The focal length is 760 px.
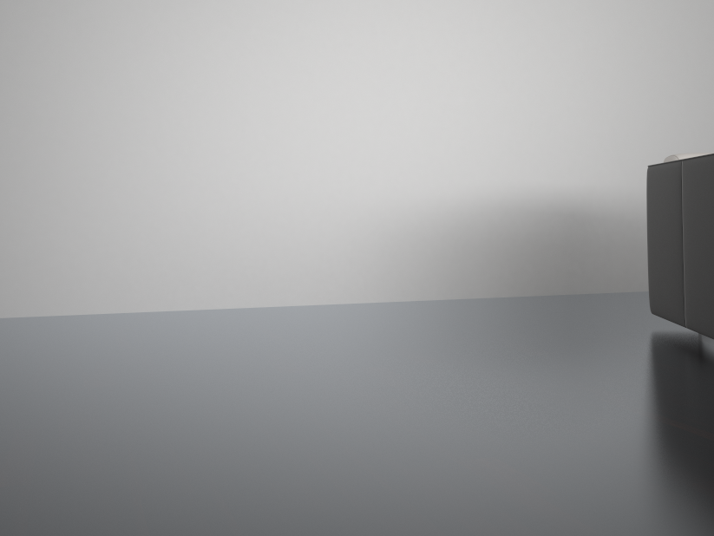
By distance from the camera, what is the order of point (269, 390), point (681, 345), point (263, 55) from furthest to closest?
1. point (263, 55)
2. point (681, 345)
3. point (269, 390)

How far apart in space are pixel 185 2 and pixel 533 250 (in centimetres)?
227

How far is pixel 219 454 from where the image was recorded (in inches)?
60.0

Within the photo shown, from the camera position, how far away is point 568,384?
83.9 inches

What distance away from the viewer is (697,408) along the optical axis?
6.17 feet

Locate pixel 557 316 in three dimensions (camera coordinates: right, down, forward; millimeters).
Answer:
(897, 210, 3484)

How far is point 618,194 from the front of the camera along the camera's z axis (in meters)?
4.45

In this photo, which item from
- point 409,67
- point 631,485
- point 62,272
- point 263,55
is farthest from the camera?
point 409,67

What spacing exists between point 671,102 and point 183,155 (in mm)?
2939

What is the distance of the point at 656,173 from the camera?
3.04 m

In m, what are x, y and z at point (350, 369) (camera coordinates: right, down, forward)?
(-0.02, 0.29, 2.31)

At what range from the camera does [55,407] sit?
1.86m

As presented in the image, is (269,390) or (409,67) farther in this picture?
(409,67)

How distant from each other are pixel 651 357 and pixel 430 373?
2.54ft

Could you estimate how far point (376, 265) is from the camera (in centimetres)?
394

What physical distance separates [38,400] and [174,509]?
84 centimetres

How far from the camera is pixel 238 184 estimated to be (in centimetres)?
365

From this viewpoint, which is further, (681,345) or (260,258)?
(260,258)

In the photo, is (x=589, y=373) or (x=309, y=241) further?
(x=309, y=241)

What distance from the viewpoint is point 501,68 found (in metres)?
4.12

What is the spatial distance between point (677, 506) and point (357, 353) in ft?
4.54

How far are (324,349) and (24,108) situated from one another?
5.84 feet

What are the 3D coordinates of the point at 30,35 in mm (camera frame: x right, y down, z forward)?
(-1446, -1025, 3269)
